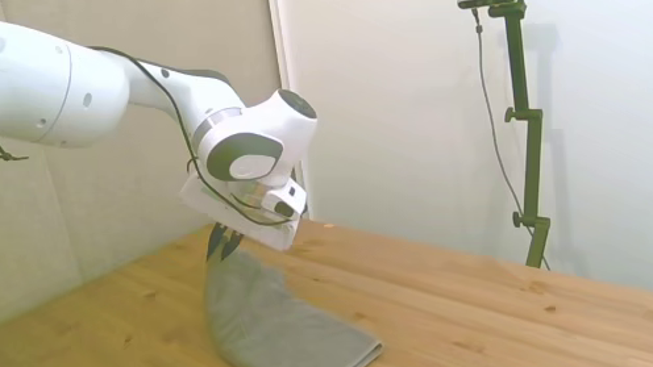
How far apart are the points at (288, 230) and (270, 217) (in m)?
0.037
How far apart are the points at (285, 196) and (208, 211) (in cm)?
13.5
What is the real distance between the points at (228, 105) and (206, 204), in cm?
20.5
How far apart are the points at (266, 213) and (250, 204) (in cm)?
4.3
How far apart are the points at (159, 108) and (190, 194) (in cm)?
17.0
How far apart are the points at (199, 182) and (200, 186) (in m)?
0.007
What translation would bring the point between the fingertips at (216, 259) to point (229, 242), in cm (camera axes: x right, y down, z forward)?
3.0, -3.6, -3.5
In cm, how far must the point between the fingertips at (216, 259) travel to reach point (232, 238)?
6.9
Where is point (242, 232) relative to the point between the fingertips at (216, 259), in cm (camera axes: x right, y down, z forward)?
5.4, -5.6, -4.9
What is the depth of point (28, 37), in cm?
47.0
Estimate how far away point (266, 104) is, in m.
0.720
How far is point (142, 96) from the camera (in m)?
0.678
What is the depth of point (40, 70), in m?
0.466
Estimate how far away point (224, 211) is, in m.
0.836
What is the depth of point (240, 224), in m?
0.843
